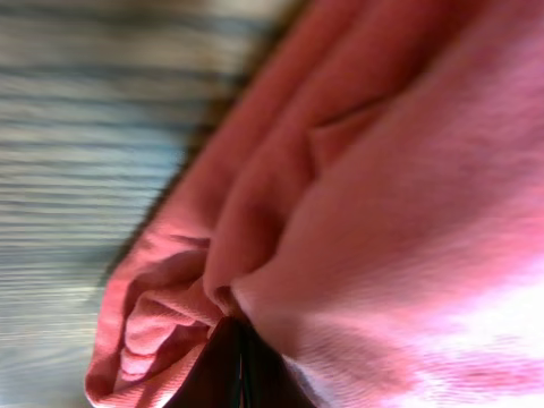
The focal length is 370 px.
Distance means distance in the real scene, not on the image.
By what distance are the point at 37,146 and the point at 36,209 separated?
0.074ft

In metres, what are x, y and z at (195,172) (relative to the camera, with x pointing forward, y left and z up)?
(0.084, 0.018, 0.007)

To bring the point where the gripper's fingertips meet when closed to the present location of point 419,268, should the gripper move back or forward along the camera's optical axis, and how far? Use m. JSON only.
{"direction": "back", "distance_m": 0.019}

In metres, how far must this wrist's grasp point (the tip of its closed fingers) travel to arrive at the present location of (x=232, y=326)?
0.012

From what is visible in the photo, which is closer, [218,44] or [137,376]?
[218,44]

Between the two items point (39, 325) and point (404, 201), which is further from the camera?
point (39, 325)

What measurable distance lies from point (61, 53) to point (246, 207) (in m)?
0.048

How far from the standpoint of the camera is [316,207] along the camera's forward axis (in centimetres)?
7.9

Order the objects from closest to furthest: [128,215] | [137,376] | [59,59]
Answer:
[59,59], [128,215], [137,376]

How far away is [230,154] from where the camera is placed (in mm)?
80

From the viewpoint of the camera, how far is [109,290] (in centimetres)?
11.9

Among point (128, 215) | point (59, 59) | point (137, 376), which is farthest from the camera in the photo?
point (137, 376)

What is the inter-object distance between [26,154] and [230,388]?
2.47 inches

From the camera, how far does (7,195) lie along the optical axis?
82 mm

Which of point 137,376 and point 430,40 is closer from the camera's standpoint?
point 430,40

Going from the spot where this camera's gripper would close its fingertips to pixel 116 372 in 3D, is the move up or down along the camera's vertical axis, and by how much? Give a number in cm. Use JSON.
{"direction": "down", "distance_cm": 3.3}

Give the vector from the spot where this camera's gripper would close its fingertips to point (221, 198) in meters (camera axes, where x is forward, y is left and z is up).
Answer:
(-0.007, 0.004, 0.035)

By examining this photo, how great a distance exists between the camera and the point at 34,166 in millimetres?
76

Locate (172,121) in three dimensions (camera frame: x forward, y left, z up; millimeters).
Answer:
(73, 20, 16)

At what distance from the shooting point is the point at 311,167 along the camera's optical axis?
7.9 cm

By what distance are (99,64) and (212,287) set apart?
0.060 meters

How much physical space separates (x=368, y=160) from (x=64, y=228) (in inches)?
3.13

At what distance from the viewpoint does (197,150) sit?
80 mm

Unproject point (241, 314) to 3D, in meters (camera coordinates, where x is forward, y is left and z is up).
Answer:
(0.095, 0.008, -0.029)

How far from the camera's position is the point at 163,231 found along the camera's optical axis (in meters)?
0.098

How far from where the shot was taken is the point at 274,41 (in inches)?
2.46

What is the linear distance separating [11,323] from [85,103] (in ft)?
0.398
